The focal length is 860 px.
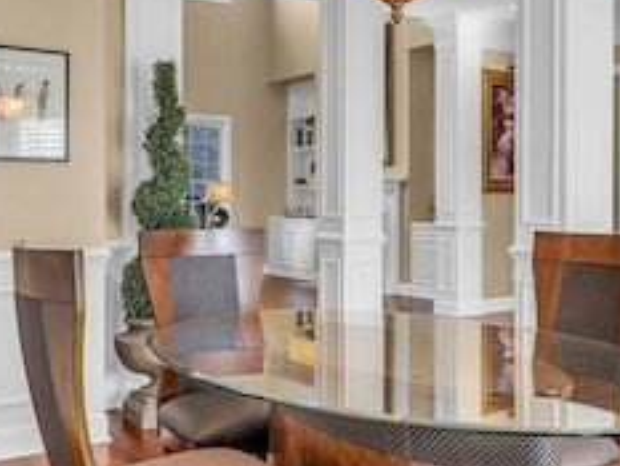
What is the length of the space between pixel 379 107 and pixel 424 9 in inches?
96.6

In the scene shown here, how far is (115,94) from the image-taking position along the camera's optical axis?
15.5 feet

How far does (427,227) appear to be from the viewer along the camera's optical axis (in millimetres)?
8542

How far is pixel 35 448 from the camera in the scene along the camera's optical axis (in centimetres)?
395

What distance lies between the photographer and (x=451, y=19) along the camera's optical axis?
794cm

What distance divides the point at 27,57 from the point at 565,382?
2.88 metres

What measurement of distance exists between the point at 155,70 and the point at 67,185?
2.73ft

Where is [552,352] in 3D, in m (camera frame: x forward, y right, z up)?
(2.29, 0.65, -0.32)

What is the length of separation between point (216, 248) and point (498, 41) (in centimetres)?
585

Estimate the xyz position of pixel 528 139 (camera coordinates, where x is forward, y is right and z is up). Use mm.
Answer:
(3845, 993, 426)

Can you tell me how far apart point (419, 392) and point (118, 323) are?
3.14 m

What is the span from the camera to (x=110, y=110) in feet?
15.5

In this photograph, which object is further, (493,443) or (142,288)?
(142,288)

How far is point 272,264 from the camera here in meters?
11.1

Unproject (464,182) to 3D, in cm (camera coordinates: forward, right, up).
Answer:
(817, 149, 49)

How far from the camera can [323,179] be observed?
5.43 metres

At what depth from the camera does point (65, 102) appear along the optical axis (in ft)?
13.0

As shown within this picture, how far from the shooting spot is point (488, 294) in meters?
8.37

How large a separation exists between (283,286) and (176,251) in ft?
21.8
